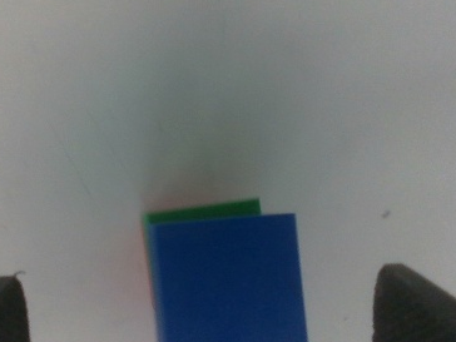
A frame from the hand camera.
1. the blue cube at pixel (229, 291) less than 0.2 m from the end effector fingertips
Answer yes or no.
Yes
